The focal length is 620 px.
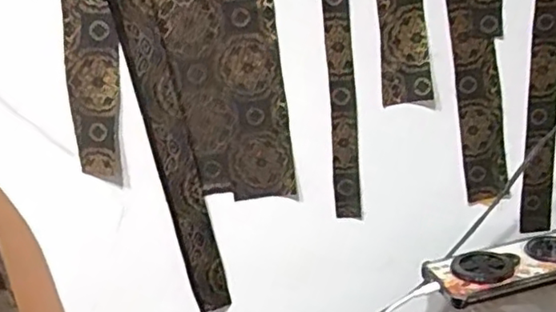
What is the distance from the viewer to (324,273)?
652 mm

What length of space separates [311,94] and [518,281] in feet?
0.87

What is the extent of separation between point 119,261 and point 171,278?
56mm

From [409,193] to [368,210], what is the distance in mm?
45

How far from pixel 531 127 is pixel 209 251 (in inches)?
13.86

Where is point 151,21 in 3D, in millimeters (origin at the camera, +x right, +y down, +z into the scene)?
(-114, -121, 570)

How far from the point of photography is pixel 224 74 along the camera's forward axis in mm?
596

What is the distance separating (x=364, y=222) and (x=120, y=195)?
0.25 m

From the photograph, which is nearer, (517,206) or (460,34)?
(460,34)

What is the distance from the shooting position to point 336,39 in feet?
1.95

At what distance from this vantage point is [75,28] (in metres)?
0.58

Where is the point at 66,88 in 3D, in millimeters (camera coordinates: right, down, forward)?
(-194, -62, 588)

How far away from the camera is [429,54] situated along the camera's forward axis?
0.59 meters

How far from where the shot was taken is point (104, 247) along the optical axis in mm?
641

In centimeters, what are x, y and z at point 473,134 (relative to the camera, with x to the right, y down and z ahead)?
(20.0, -2.2, 62.8)

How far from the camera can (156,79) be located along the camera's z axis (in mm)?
588

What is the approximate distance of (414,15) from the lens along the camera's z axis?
59.0 centimetres

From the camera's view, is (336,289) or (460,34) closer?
(460,34)

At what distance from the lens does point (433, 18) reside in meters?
0.60

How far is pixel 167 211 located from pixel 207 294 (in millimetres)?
99
